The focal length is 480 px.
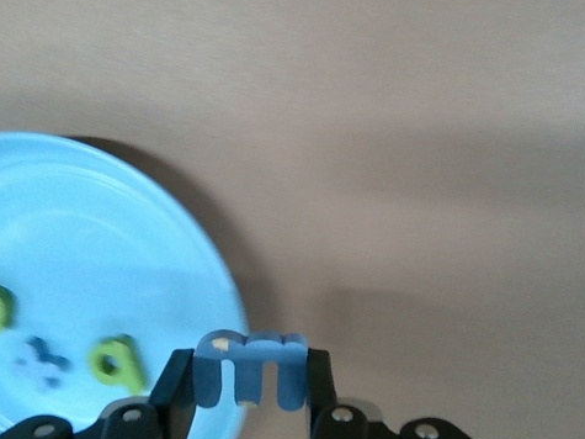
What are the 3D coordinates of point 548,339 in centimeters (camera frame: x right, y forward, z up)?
(11.7, 22.0, -5.5)

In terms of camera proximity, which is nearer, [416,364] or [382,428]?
[382,428]

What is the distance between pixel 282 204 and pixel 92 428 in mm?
127

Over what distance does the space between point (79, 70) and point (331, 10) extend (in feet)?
0.391

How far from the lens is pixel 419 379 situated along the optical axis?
0.232m

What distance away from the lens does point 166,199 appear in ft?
0.641

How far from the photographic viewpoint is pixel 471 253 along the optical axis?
0.216m

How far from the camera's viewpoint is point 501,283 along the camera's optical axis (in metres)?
0.217

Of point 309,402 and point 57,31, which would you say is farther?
point 57,31

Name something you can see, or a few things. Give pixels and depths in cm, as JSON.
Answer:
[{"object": "blue plate", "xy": [67, 196], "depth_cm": 22.6}]

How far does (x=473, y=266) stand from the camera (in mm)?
217

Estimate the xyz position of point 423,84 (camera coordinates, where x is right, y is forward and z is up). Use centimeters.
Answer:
(5.5, 20.2, 5.7)

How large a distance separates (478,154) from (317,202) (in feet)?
0.238

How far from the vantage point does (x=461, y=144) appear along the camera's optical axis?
8.11 inches

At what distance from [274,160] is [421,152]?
65mm

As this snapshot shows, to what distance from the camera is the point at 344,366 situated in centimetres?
23.5

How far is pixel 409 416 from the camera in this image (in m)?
0.237

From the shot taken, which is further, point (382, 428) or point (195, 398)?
point (195, 398)
